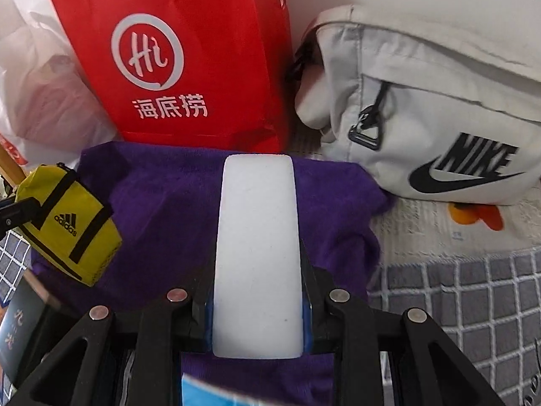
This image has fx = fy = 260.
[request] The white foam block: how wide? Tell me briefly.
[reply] About 1.2 inches.
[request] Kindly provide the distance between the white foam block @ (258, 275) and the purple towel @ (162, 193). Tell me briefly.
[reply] Around 9.5 inches, point to point.
